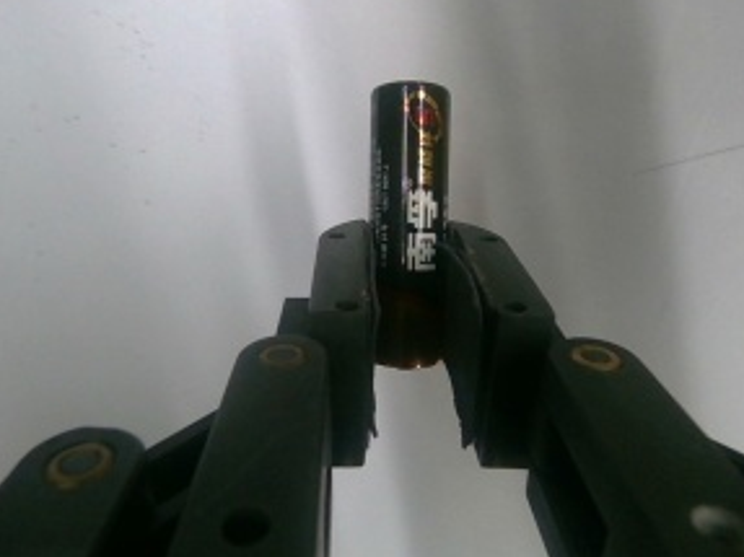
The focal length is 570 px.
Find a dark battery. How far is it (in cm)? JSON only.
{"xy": [410, 104], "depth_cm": 8.0}
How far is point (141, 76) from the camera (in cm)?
15.0
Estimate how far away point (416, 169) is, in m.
0.080
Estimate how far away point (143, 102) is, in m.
0.151
